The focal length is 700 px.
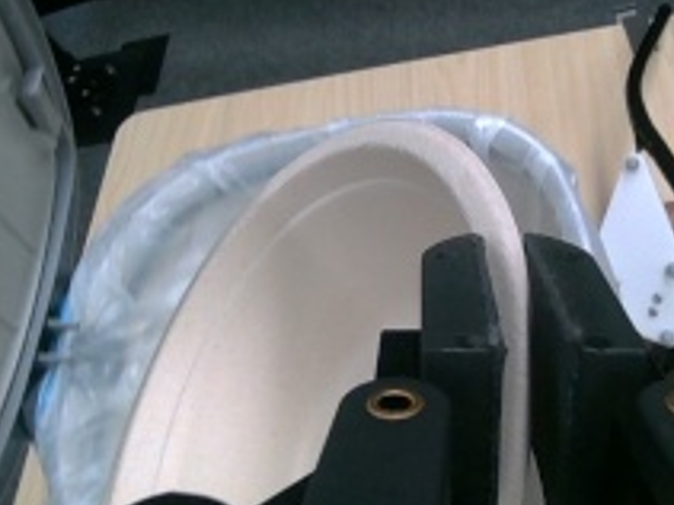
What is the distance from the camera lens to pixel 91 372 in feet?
0.940

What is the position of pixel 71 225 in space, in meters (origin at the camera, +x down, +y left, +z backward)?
(-0.011, 0.107, -0.305)

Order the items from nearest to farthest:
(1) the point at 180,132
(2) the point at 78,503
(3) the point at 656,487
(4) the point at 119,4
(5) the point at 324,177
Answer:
(3) the point at 656,487 < (5) the point at 324,177 < (2) the point at 78,503 < (1) the point at 180,132 < (4) the point at 119,4

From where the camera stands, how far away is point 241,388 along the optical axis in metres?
0.211

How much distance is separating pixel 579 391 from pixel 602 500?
0.045 ft

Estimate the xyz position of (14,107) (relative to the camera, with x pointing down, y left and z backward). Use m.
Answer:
(-0.053, 0.116, -0.272)

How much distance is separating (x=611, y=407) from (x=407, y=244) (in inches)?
4.65

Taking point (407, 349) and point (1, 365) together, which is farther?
point (1, 365)

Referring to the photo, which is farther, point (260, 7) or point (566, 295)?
point (260, 7)

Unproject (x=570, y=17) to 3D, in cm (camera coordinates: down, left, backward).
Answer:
(-51.2, -50.8, -144.8)

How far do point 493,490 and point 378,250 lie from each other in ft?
0.397

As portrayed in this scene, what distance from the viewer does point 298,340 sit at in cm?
21.2

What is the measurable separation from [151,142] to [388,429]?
68.6 centimetres

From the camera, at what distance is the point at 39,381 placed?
28.3cm

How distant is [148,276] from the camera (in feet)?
1.049

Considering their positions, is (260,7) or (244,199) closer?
(244,199)

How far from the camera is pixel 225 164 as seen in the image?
0.317 m

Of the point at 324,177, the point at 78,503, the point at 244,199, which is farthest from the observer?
the point at 244,199

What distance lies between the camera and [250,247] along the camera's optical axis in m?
0.214

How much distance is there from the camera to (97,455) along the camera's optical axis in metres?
0.273

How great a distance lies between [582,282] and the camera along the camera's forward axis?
8.9 centimetres

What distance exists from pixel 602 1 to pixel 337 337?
1.479m

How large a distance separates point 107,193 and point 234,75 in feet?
3.565
